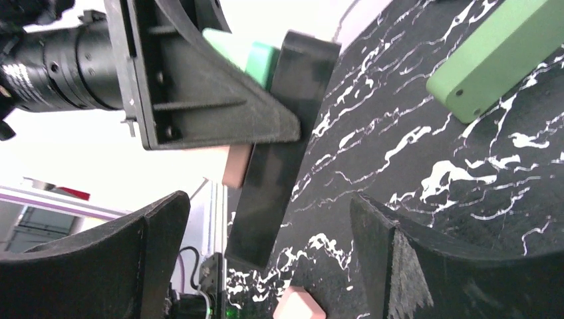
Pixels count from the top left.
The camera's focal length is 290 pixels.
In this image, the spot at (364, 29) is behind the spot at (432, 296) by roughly 340mm.
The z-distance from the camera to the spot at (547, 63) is 211mm.
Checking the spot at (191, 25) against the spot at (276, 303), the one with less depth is the spot at (191, 25).
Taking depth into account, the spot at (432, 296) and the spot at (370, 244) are 46mm apart.
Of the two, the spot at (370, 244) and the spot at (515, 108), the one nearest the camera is the spot at (370, 244).
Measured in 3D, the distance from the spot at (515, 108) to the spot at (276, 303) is 312mm.
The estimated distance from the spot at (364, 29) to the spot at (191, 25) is 327mm.
